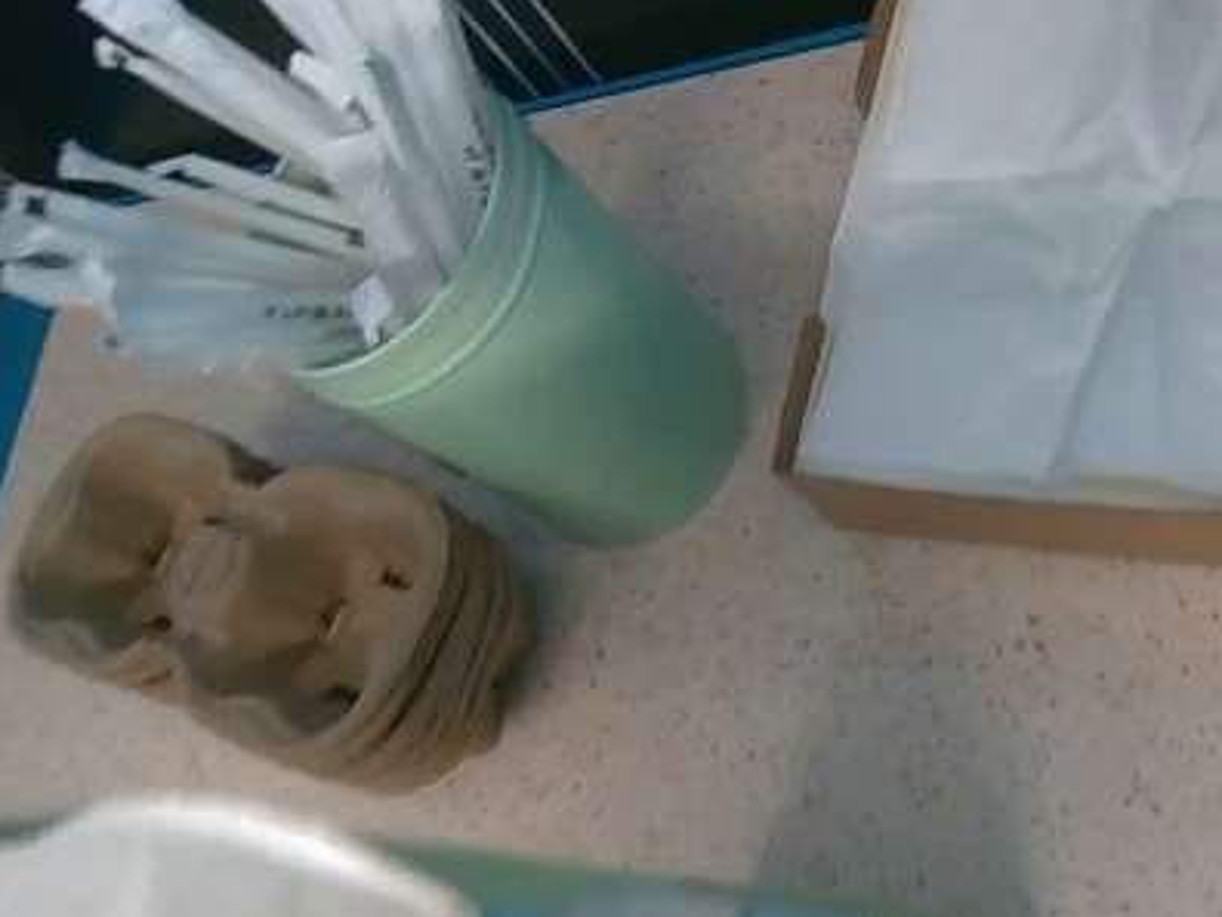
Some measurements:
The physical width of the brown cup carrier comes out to 4.0 inches.
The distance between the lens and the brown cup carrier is 18.2 inches.
